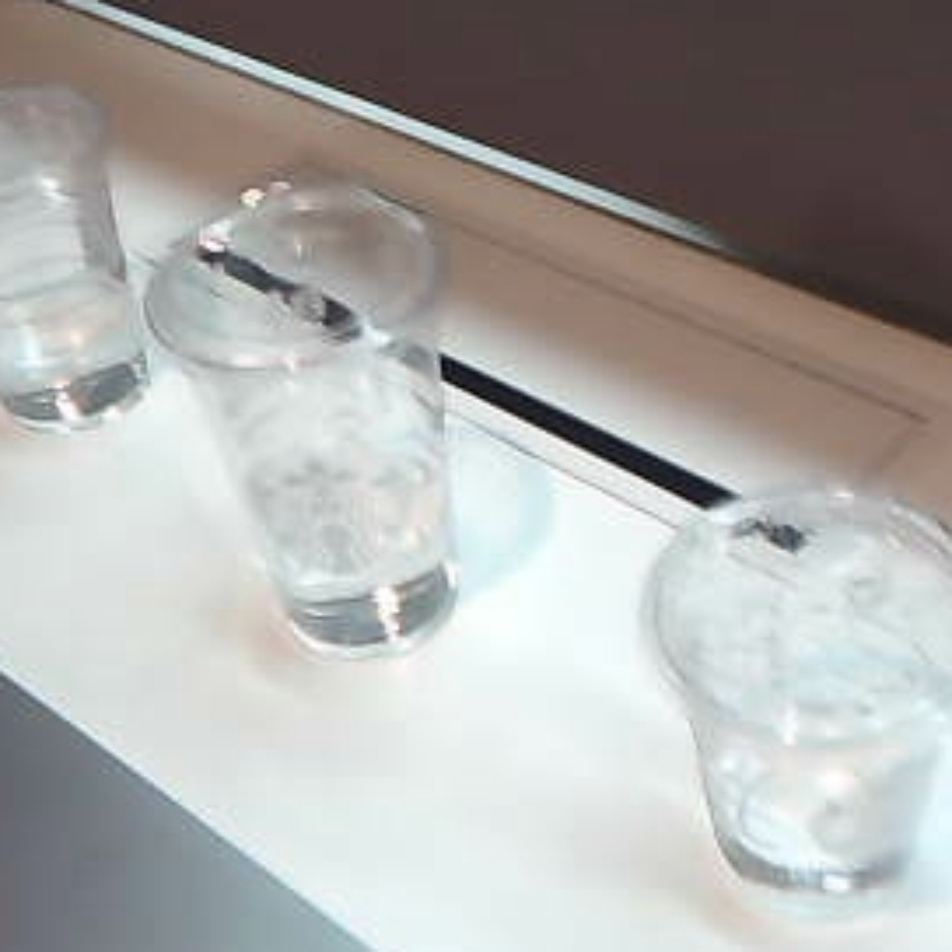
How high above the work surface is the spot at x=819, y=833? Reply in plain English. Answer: Its height is 5.1 centimetres.
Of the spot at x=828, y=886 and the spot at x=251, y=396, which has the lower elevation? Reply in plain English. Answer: The spot at x=828, y=886 is lower.
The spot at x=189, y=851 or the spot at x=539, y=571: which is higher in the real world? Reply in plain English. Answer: It's the spot at x=189, y=851.
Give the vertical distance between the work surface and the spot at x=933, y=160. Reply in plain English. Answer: Its height is 9.4 centimetres.
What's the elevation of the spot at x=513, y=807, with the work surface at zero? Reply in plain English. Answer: Its height is 0.0 centimetres.
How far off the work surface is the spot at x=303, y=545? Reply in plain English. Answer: It's 6.0 centimetres up.
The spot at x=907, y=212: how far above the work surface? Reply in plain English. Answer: Its height is 6.6 centimetres.
